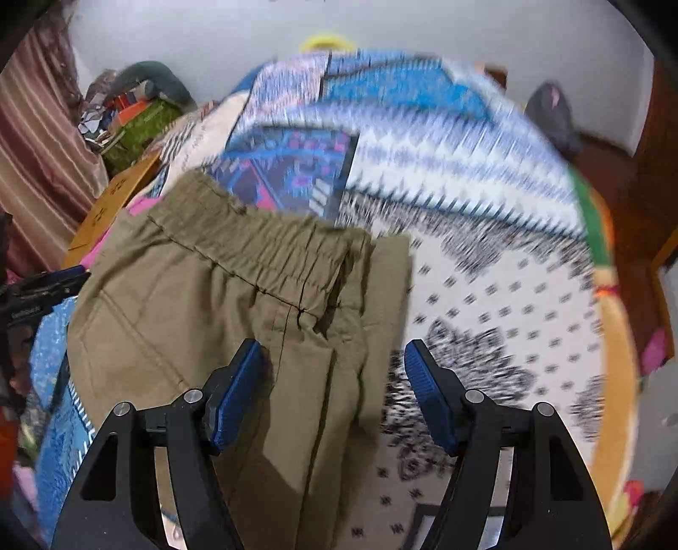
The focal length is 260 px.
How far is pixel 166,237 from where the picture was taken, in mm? Approximately 156 millimeters
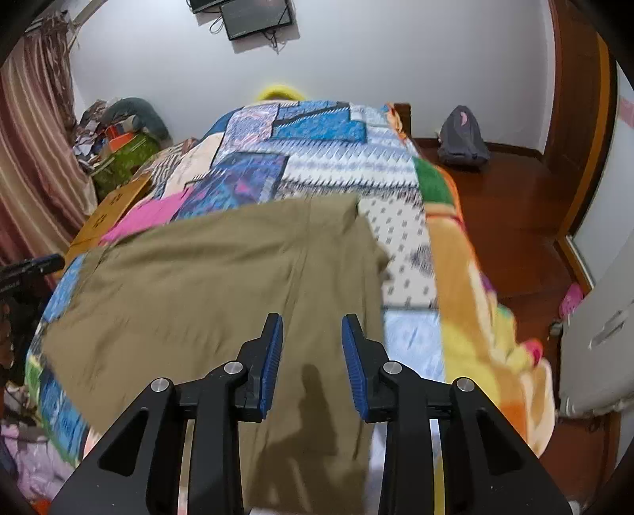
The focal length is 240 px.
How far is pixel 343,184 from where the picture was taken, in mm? Approximately 375 millimeters
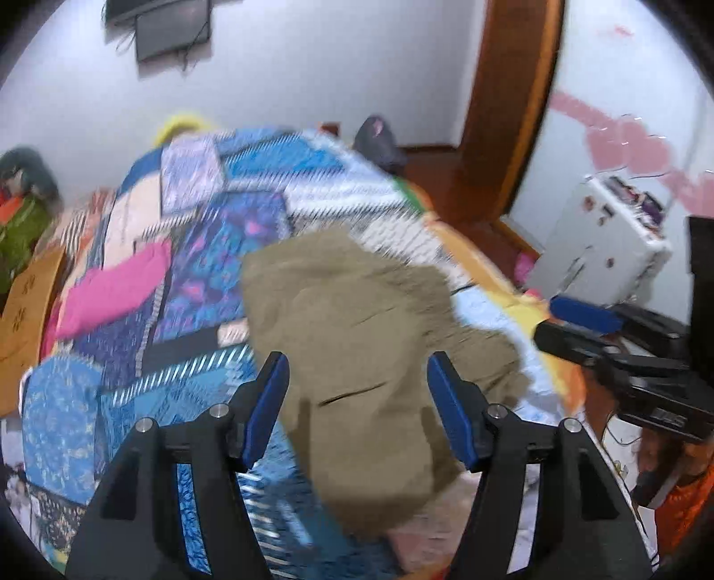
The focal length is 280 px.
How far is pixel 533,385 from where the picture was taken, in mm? Approximately 249 millimeters
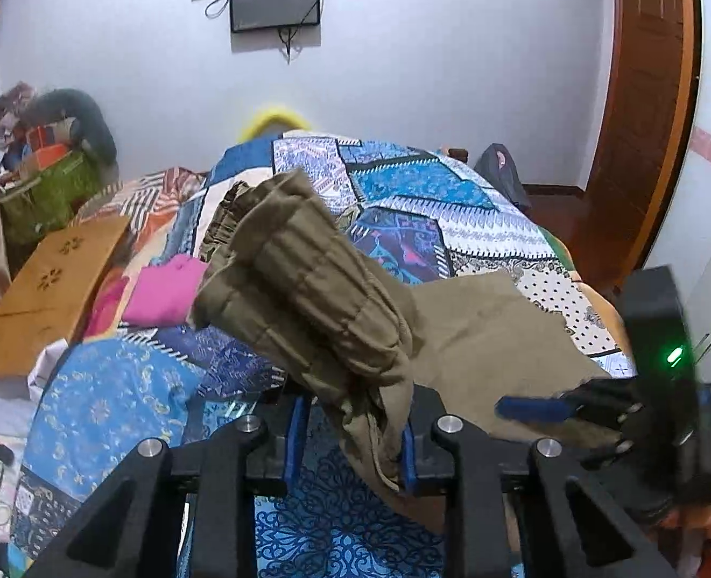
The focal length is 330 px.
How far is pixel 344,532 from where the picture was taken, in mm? Approximately 157 millimeters
